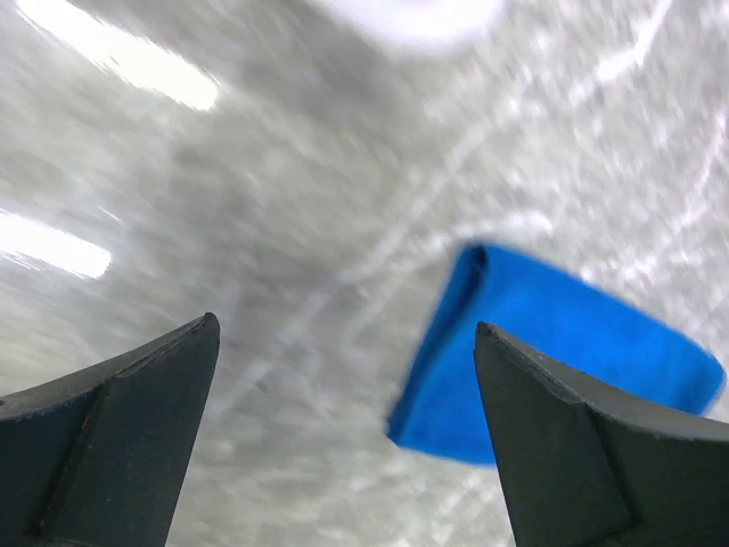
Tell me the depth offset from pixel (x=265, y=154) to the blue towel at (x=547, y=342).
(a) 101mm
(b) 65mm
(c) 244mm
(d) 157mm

a

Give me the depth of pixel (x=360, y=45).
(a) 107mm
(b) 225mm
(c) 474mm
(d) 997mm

b

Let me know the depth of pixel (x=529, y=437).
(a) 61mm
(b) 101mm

b

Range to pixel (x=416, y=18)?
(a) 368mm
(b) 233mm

b

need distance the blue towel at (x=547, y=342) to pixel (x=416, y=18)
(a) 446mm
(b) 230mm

b

